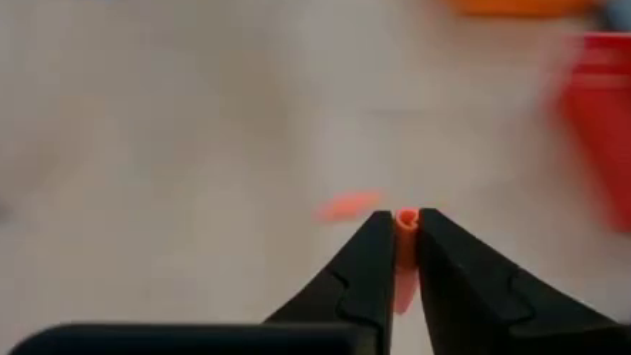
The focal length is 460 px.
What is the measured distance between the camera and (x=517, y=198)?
0.30 metres

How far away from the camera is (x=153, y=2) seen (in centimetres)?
34.5

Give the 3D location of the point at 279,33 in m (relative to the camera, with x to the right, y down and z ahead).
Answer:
(-0.026, -0.109, 0.348)

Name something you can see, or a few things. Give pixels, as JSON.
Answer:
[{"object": "eraser", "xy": [405, 223]}]

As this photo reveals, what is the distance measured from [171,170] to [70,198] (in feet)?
0.18

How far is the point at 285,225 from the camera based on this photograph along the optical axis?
0.896 feet

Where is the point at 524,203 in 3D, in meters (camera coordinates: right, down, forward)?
(0.143, 0.018, 0.304)

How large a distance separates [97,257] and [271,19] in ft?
0.68

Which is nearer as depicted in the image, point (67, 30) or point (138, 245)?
point (138, 245)

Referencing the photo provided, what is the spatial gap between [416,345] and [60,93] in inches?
10.19

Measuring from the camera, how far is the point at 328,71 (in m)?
0.34

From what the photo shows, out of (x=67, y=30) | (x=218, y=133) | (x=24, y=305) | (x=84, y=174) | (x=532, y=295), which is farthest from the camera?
(x=67, y=30)

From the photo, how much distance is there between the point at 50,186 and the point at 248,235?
0.363 ft

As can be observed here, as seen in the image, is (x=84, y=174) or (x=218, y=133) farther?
(x=218, y=133)

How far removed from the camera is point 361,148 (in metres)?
0.31

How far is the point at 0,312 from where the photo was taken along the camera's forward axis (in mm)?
233

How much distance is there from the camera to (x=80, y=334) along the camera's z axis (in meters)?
0.04

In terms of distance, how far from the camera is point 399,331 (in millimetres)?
252
